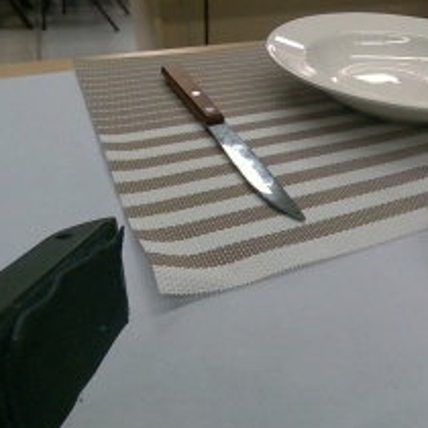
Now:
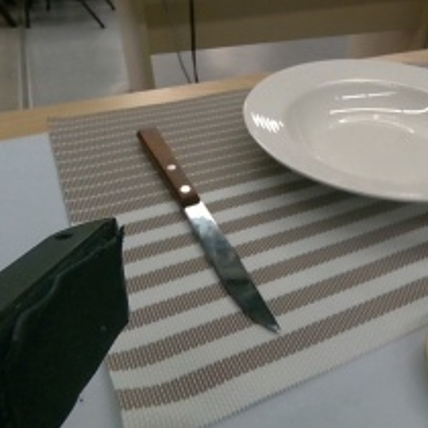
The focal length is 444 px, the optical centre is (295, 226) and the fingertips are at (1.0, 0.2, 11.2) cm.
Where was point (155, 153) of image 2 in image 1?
[180, 83]
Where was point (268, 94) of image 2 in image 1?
[288, 35]
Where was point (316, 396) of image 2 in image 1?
[343, 271]
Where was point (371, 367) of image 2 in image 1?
[396, 252]
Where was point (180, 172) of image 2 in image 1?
[204, 97]
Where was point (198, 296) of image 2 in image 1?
[224, 192]
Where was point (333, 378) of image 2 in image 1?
[357, 257]
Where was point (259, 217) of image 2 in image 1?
[282, 137]
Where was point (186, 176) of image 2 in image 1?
[210, 100]
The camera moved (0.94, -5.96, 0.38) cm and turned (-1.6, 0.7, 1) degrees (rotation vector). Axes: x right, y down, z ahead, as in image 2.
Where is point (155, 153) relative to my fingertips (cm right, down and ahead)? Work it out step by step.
Match in image 1: (180, 83)
Lens distortion: small
With the camera's turn undone = (180, 83) rotated by (1.6, -0.7, -1) degrees = (170, 71)
Shift in y = 71 - 153 = -82 px
Pixels from centre = 71 - 226 = -155 px
Depth = (focal length * move down - pixels from centre * move ahead) / shift = (444 * (-5.96) - (-155) * 0.38) / (-82) = (-2646.24 - (-58.9)) / (-82) = -2587.34 / (-82) = 31.6 cm
Right of the camera = (x - centre x) * depth / focal length = (155 - 295) * 31.6 / 444 = -10.0 cm
Down from the camera = (y - centre y) * depth / focal length = (153 - 226) * 31.6 / 444 = -5.2 cm
Offset = (right, down, depth) - fingertips = (-10.0, -5.2, 31.6) - (1.0, 0.2, 11.2) = (-11.0, -5.4, 20.4) cm
Between the fingers? no
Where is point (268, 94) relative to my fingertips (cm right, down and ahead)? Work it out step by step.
Match in image 1: (288, 35)
Lens distortion: small
With the camera's turn undone = (288, 35) rotated by (1.6, -0.7, -1) degrees = (279, 20)
Shift in y = 20 - 94 = -74 px
Pixels from centre = 20 - 226 = -206 px
Depth = (focal length * move down - pixels from centre * move ahead) / shift = (444 * (-5.96) - (-206) * 0.38) / (-74) = (-2646.24 - (-78.28)) / (-74) = -2567.96 / (-74) = 34.7 cm
Right of the camera = (x - centre x) * depth / focal length = (268 - 295) * 34.7 / 444 = -2.1 cm
Down from the camera = (y - centre y) * depth / focal length = (94 - 226) * 34.7 / 444 = -10.3 cm
Offset = (right, down, depth) - fingertips = (-2.1, -10.3, 34.7) - (1.0, 0.2, 11.2) = (-3.1, -10.5, 23.5) cm
Between the fingers? no
